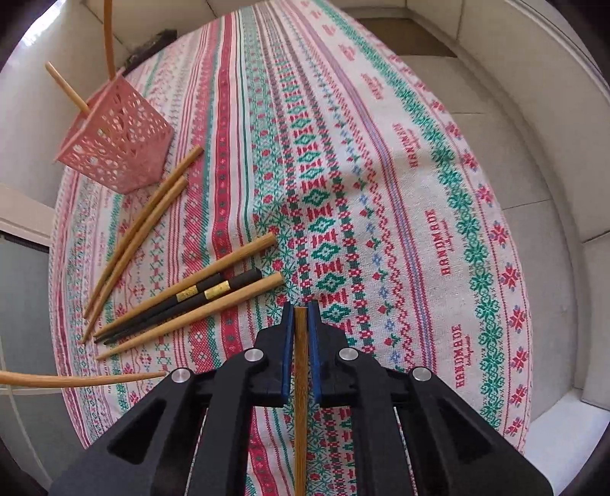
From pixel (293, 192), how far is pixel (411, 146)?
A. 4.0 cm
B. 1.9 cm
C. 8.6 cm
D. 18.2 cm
C
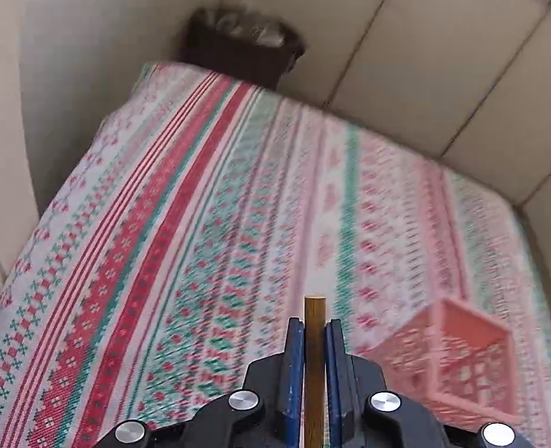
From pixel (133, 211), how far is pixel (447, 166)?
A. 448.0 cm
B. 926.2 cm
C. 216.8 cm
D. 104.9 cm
D
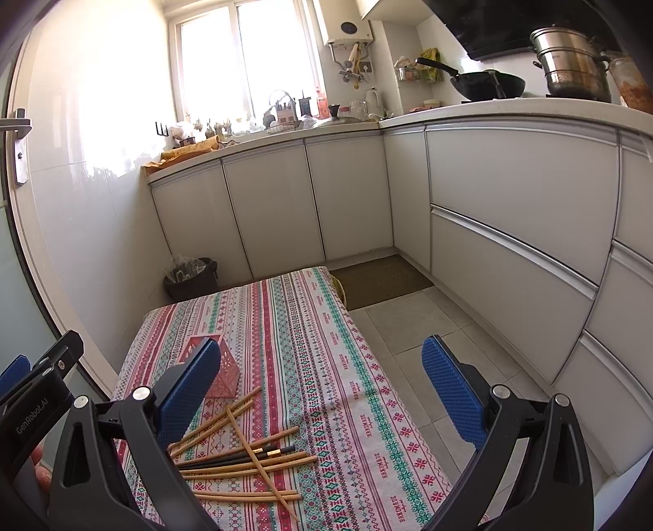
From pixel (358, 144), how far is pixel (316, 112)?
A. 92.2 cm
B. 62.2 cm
B
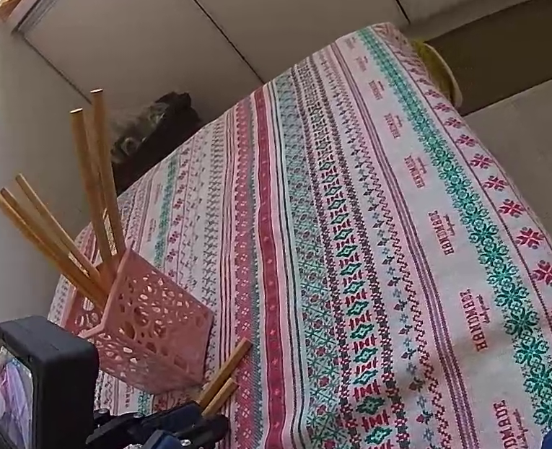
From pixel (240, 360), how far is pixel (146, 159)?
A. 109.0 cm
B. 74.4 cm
B
